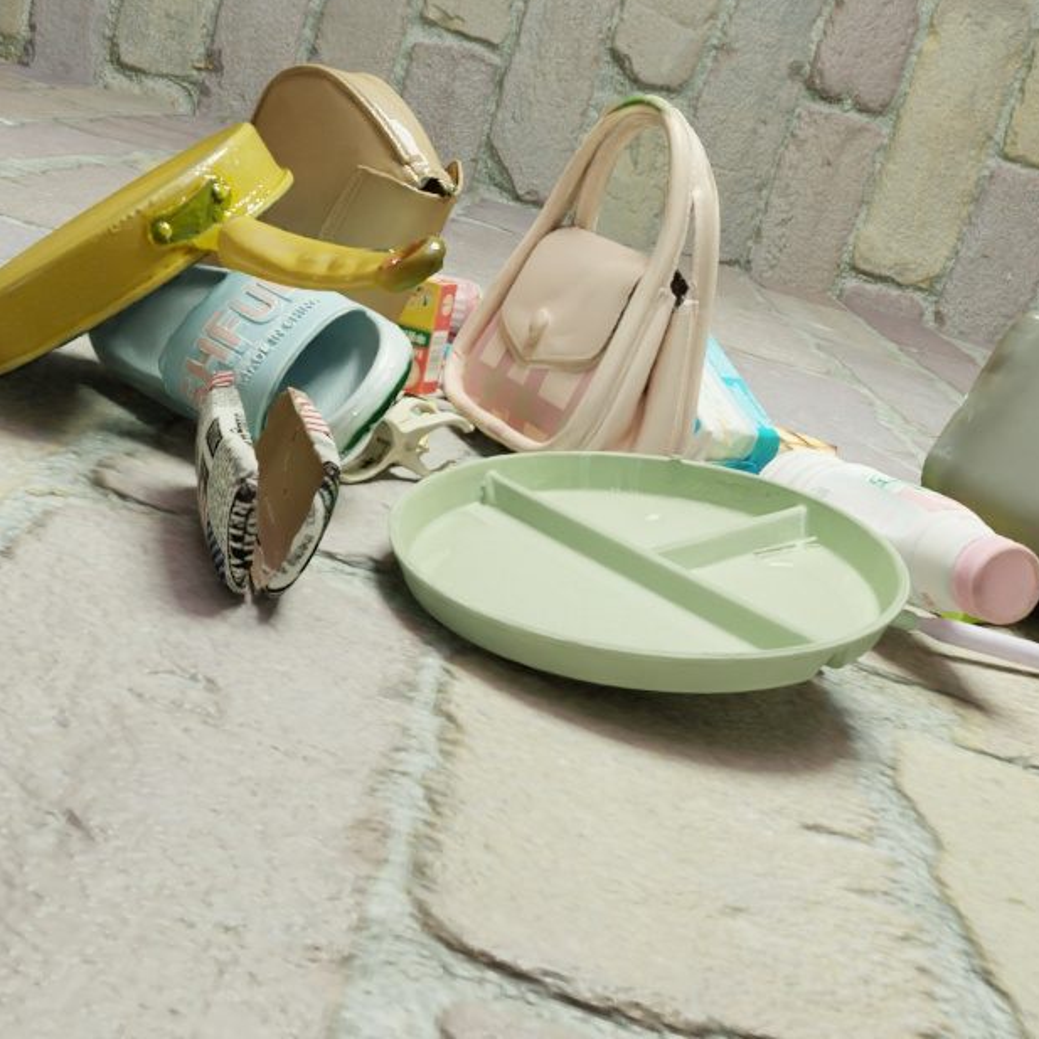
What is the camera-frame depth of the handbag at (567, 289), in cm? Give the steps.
Opposite edges: (640, 96), (640, 454)
Actual size parallel to the image plane ~ 22.2 cm
Size in pixels = 454 - 96 = 358 px
Focal length ~ 1550 px
Distance = focal length * actual size / size in pixels = 1550 * 22.2 / 358 = 96.1 cm
